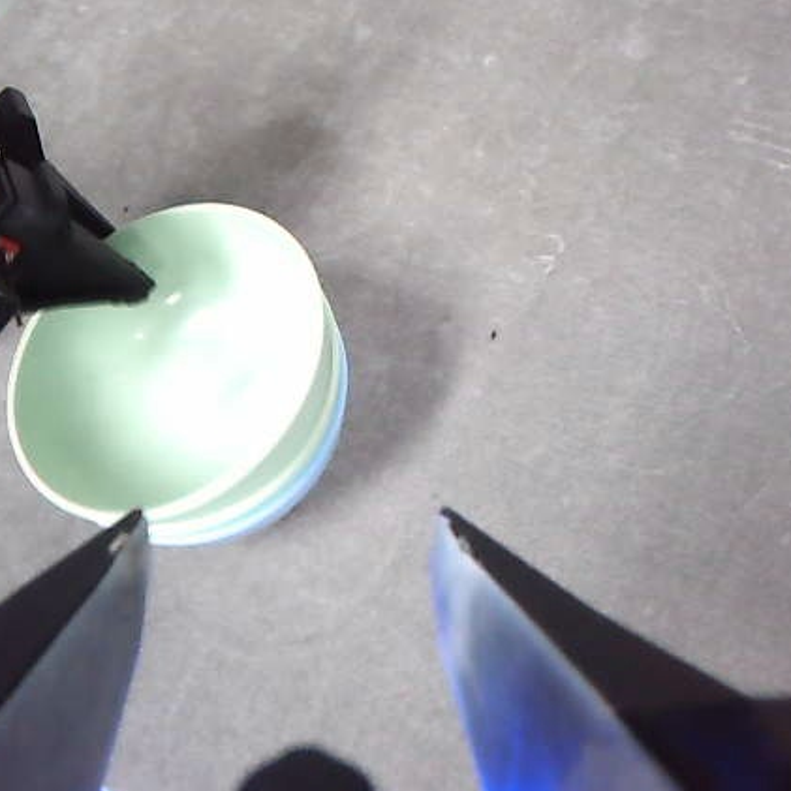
Along the gripper's pointing direction, how far is the fingertip plane from the pale green bowl at (175, 406) (mm)?
The pale green bowl at (175, 406) is 227 mm ahead.

How far across, left or right, is the pale green bowl at (175, 406) from the jaws (mm)?
For the pale green bowl at (175, 406): 51 mm to the left.

